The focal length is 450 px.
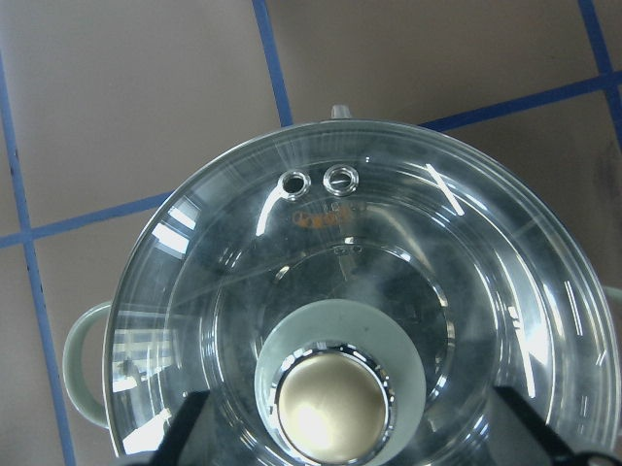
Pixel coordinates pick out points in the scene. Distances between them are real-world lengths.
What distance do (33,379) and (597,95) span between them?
1.652 feet

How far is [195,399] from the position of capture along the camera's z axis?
0.447ft

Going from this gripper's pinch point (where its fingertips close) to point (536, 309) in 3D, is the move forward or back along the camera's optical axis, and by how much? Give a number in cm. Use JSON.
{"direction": "forward", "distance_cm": 5.5}

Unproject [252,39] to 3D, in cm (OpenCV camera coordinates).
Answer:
(-5.3, -15.7, 36.9)

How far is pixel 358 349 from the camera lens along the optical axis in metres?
0.154

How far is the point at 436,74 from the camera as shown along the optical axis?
0.347 metres

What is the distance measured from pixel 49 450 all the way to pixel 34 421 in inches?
1.07

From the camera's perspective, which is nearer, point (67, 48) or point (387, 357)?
point (387, 357)

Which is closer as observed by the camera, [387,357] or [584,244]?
[387,357]

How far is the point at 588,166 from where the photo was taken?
1.078ft

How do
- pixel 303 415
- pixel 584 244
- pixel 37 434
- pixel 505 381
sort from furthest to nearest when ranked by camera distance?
pixel 37 434, pixel 584 244, pixel 505 381, pixel 303 415

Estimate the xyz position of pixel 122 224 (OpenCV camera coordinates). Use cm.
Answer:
(-16.2, -0.4, 37.4)

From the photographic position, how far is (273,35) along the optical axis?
1.202ft

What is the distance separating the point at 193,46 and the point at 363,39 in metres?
0.141

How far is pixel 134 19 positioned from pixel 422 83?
0.249m

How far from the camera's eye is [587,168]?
32.9 centimetres

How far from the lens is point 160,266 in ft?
0.758

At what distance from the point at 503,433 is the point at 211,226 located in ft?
0.536

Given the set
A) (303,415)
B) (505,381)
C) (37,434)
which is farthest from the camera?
(37,434)

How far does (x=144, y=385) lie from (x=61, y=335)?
19.5 centimetres

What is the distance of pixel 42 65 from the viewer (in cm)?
39.3

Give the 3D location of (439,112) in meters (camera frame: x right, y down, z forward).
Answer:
(0.094, -0.091, 0.345)

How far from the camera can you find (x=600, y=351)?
19.5cm

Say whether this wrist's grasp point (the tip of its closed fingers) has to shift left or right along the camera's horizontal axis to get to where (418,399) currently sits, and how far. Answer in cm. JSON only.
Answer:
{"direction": "right", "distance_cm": 2.8}

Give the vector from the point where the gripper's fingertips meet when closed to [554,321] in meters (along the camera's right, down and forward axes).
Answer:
(0.100, -0.017, 0.049)

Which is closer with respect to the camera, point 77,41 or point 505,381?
point 505,381

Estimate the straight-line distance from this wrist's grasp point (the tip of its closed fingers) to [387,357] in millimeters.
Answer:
21
